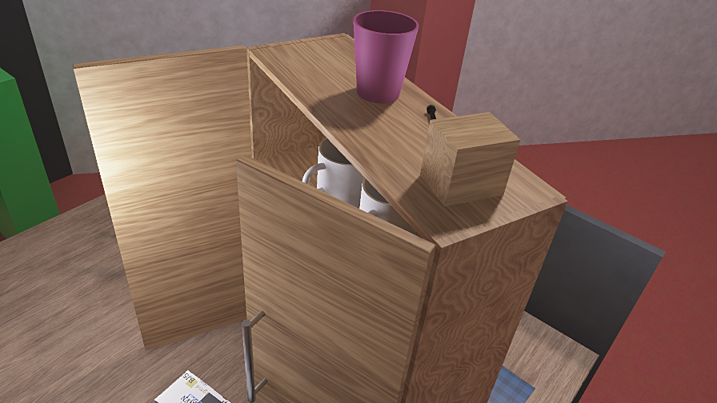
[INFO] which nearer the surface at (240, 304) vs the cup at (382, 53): the cup at (382, 53)
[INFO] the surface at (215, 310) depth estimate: 1084 mm
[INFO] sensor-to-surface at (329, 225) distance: 541 mm
